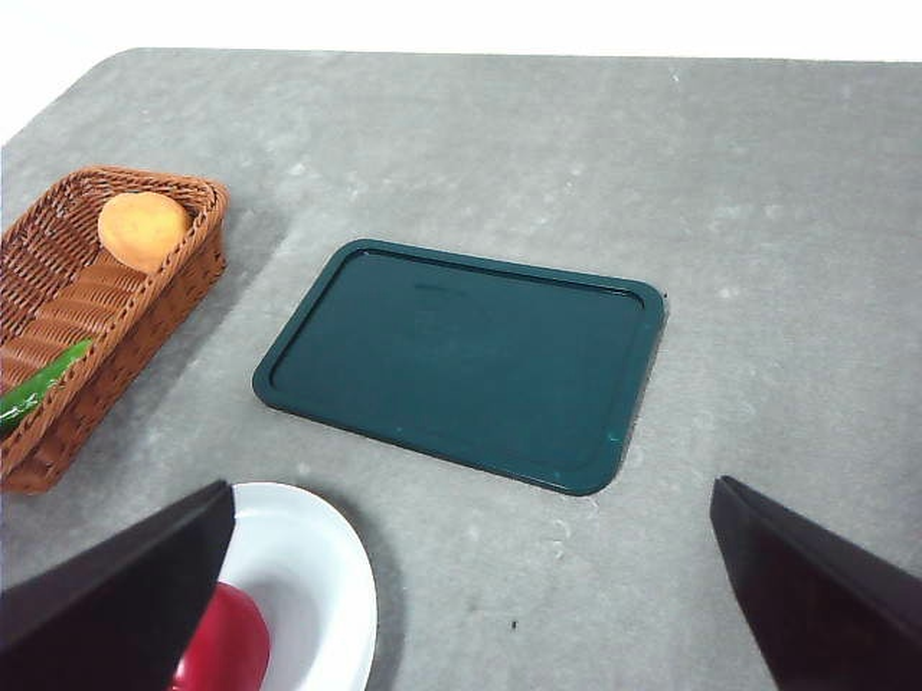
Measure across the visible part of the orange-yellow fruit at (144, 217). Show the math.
Real size ~ 6.0 cm
Endpoints: (118, 258), (160, 194)
Size in the image = sqrt((160 - 118)**2 + (258 - 194)**2) = 77 px
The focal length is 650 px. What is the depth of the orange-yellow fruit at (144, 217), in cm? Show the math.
Depth = focal length * real size / size in the image = 650 * 6.0 / 77 = 50.6 cm
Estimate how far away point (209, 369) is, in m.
0.49
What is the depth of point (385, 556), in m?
0.38
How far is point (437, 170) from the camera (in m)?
0.58
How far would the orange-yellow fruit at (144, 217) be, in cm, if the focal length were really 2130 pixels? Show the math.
Depth = focal length * real size / size in the image = 2130 * 6.0 / 77 = 166.0 cm
